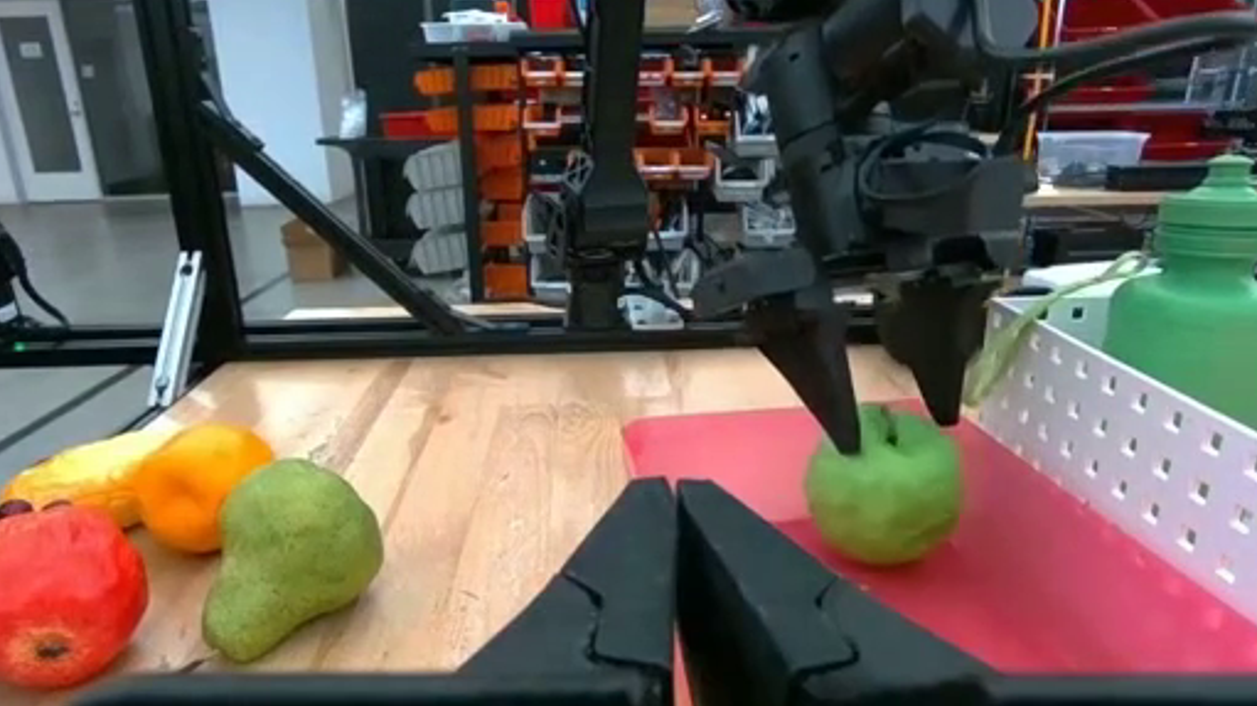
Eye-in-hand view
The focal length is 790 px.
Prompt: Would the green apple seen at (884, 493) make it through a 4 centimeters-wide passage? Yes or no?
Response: no

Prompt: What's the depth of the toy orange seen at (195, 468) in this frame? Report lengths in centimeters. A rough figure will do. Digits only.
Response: 43

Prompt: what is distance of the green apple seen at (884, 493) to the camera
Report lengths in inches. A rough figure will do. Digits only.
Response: 15

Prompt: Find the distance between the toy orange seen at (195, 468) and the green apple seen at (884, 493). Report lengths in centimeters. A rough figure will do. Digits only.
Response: 36

